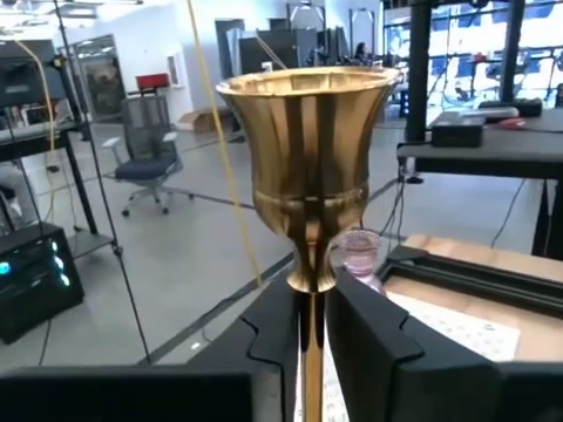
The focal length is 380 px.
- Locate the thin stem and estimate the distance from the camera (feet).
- <307, 334>, 0.3 feet
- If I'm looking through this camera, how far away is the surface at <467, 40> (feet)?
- Approx. 13.8 feet.
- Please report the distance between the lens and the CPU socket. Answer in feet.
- CPU socket not visible.
